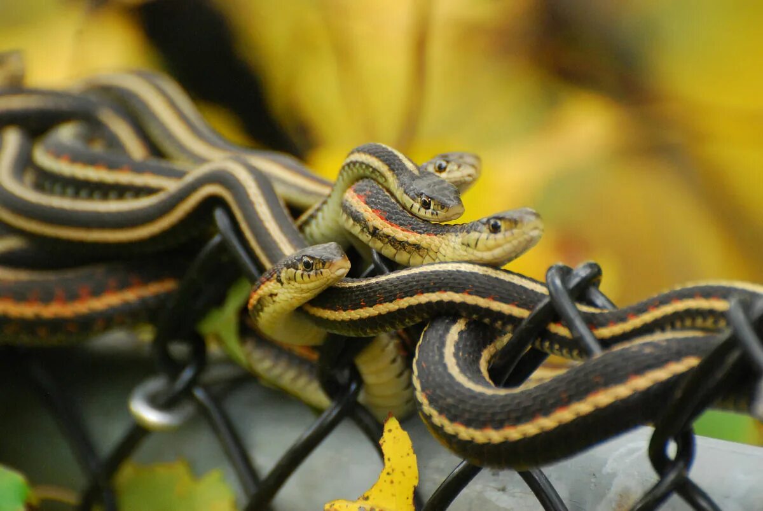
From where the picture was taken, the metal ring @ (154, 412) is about 26.5 centimeters away.
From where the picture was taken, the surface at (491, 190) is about 33.2 centimeters away.
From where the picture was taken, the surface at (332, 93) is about 38.2 centimeters away.
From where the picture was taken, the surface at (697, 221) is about 31.4 centimeters away.
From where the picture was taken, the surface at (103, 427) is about 28.9 centimeters away.
